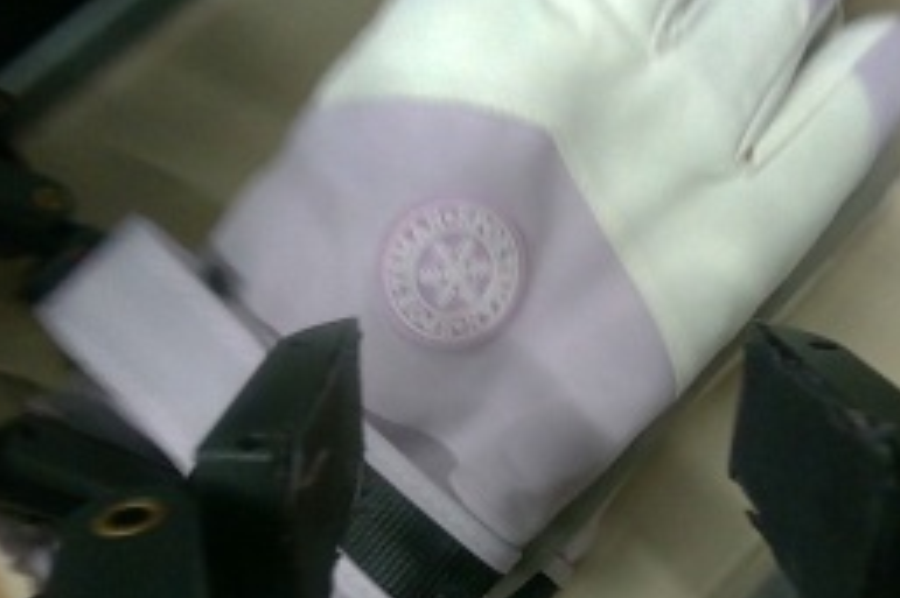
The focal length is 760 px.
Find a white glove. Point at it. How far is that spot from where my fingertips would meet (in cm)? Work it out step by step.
Where the fingertips would meet: pixel (535, 389), depth ≈ 11.2 cm
White glove: pixel (565, 169), depth ≈ 15.2 cm
Forward = object depth - fingertip depth = 15.2 - 11.2 = 4.0 cm
Right of the fingertips ≈ 0.9 cm
Down from the fingertips ≈ -4.2 cm
Distance = sqrt(forward^2 + right^2 + down^2) = sqrt(4.0^2 + 0.9^2 + (-4.2)^2) = 5.9 cm
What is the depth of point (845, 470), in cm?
7.4
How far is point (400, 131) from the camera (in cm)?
15.3
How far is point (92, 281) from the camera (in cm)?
14.4
